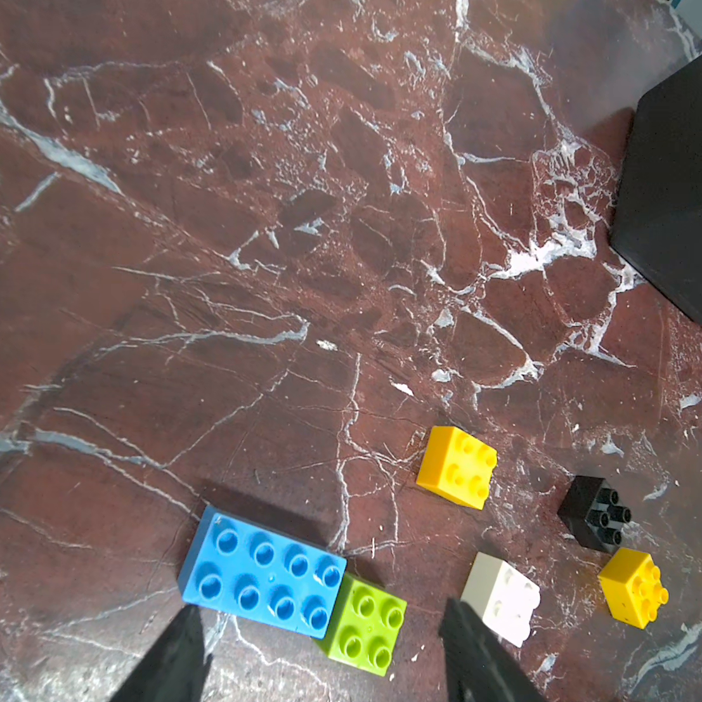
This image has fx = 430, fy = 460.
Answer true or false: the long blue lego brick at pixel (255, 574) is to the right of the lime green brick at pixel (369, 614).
False.

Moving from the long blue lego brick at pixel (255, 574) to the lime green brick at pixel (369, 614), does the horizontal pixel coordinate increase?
Yes.

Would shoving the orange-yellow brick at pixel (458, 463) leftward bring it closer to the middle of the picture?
Yes.

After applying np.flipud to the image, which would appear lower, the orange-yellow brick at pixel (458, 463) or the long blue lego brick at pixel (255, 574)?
The orange-yellow brick.

